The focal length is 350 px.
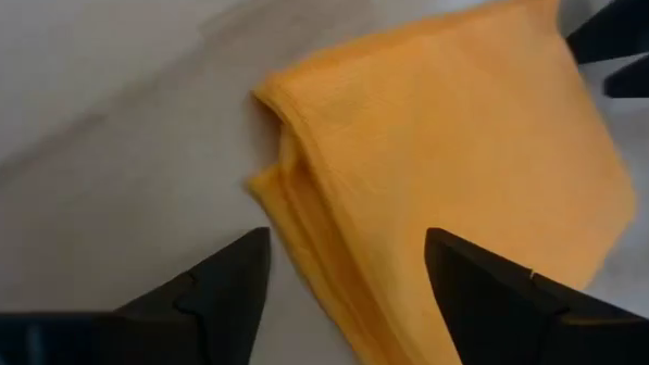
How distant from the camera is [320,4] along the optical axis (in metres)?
0.118

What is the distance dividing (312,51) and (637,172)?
27.4 centimetres

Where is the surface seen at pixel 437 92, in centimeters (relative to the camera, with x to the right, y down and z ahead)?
(4.5, -3.6, 14.1)

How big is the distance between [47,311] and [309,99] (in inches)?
3.26

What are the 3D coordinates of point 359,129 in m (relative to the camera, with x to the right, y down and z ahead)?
(0.012, -0.018, 0.118)

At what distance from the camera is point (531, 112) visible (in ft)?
0.574

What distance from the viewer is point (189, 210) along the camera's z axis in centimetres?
9.0

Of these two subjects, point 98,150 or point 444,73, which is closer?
point 98,150

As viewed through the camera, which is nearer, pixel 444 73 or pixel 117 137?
pixel 117 137

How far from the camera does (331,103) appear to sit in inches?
4.41

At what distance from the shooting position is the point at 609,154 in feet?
0.696

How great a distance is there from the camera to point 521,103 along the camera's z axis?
171 mm

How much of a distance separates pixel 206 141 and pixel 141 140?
1.6cm

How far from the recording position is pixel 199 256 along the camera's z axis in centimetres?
9.0

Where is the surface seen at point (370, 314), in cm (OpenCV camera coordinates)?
(1.5, 4.3, 11.4)

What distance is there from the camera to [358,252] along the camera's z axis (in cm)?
11.0

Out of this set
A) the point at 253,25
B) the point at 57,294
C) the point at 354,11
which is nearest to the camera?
the point at 57,294

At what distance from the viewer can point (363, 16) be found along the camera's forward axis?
0.420ft

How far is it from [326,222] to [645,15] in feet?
0.717

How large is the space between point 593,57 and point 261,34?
0.210 metres

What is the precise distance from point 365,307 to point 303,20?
95mm

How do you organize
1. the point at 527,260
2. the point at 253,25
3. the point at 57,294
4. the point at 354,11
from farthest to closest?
the point at 527,260 → the point at 354,11 → the point at 253,25 → the point at 57,294

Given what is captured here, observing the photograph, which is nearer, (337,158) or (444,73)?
(337,158)
